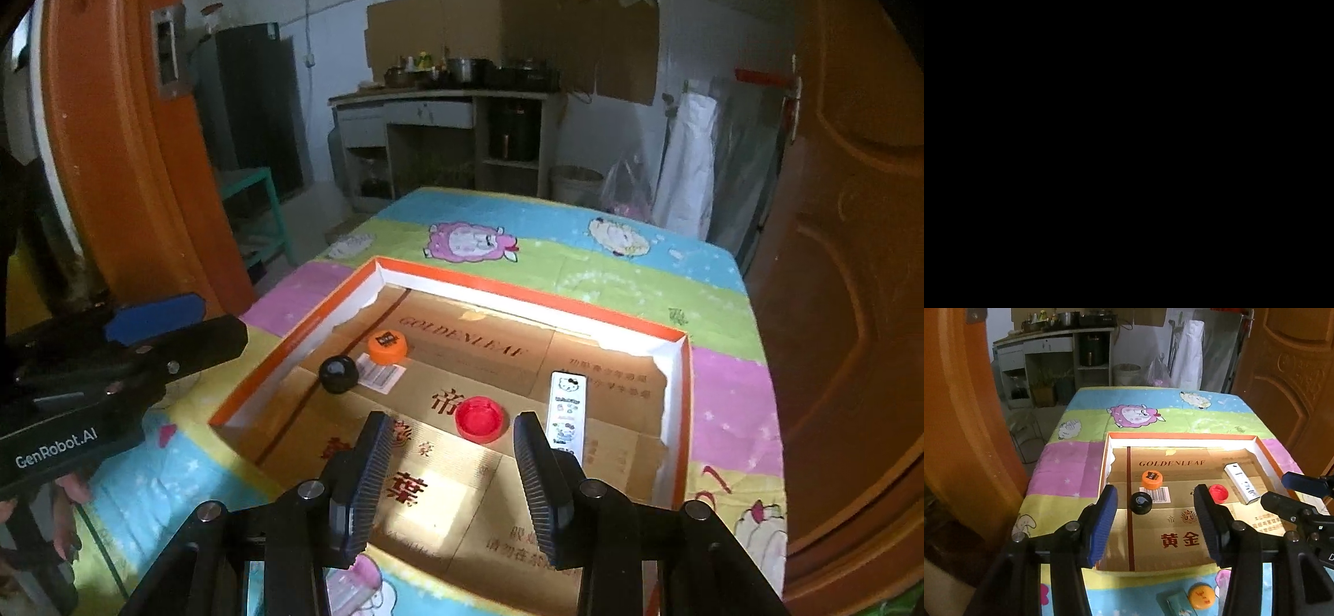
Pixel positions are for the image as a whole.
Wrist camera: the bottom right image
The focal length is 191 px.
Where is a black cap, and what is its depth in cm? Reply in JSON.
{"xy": [1141, 502], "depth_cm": 23.1}
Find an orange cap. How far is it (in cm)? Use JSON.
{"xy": [1152, 478], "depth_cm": 26.5}
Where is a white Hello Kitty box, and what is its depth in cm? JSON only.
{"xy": [1240, 484], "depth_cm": 27.5}
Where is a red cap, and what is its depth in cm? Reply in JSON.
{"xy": [1219, 493], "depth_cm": 26.0}
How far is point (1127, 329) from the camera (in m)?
1.778
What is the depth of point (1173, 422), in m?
0.429
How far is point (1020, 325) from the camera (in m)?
1.464
